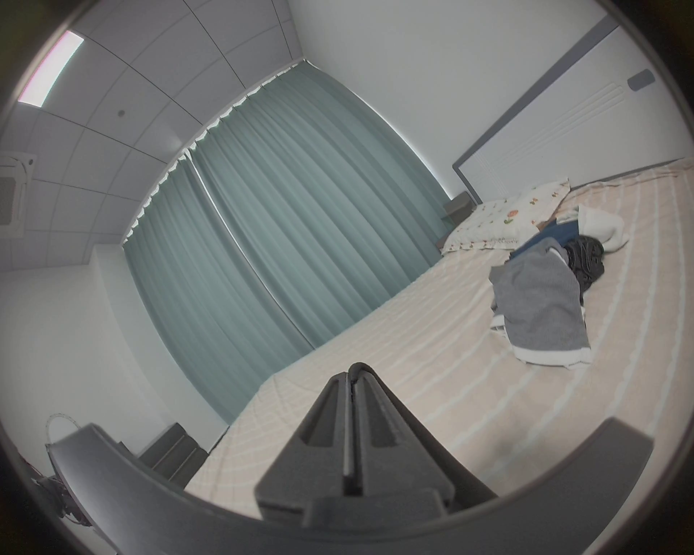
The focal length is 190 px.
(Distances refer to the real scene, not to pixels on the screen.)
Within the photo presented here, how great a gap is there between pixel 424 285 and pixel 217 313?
180.3 centimetres

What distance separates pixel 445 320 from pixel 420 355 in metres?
0.142

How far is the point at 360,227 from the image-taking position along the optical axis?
1.466 m

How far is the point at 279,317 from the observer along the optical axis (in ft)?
5.090

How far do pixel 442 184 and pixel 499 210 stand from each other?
31.27 inches

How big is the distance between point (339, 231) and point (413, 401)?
1.309 metres

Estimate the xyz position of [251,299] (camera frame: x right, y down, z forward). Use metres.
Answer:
(-0.848, 0.192, 1.550)

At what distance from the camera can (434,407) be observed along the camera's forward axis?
298mm

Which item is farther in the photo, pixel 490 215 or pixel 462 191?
pixel 462 191

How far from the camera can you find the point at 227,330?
159.3 centimetres

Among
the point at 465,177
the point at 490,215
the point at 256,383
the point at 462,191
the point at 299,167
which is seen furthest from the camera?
the point at 256,383

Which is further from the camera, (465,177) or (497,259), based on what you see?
(465,177)

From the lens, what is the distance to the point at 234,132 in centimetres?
142.0

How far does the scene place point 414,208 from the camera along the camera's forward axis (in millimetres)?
1451

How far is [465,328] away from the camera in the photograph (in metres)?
0.437

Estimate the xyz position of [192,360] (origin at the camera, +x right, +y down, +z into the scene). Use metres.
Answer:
(-1.749, 0.934, 1.647)

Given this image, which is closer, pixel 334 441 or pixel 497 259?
pixel 334 441

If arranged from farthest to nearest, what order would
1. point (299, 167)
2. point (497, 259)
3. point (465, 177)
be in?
point (299, 167) > point (465, 177) > point (497, 259)

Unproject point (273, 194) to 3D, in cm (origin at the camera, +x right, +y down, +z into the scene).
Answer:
(-62.1, -71.4, 146.2)

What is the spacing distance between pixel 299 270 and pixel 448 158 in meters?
1.418

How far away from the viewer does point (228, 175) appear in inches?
57.36

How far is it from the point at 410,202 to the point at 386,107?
2.746 ft

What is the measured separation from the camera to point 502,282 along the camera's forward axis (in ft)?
1.025
